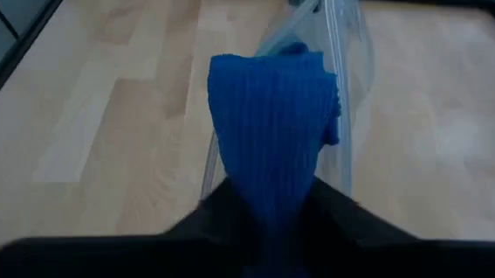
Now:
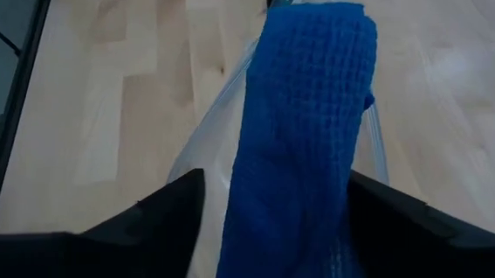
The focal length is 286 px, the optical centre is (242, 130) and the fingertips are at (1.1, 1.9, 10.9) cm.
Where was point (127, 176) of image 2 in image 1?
[90, 182]
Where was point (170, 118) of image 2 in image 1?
[155, 128]
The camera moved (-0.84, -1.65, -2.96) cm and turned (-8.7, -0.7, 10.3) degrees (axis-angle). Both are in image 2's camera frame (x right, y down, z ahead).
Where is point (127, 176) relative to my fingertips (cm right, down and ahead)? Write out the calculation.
Match in image 1: (90, 182)
Lens distortion: small
With the camera's turn undone = (90, 182) rotated by (8.7, 0.7, -10.3) degrees = (105, 163)
Disparity in x = 105 - 127 = -22 px
Pixels from centre = 105 - 242 = -137 px
Depth = (focal length · move right - pixels from centre · move ahead) / disparity = (286 · (-0.84) - (-137) · (-2.96)) / (-22) = (-240.24 - 405.52) / (-22) = -645.76 / (-22) = 29.4 cm
Right of the camera = (x - centre x) · depth / focal length = (127 - 242) · 29.4 / 286 = -11.8 cm
Down from the camera = (y - centre y) · depth / focal length = (176 - 130) · 29.4 / 286 = 4.7 cm
From the fingertips = (right, down, depth) - fingertips = (-11.8, 4.7, 29.4) - (1.1, 1.9, 10.9) = (-12.9, 2.8, 18.5) cm
If I closed now, would that point be between the fingertips? no
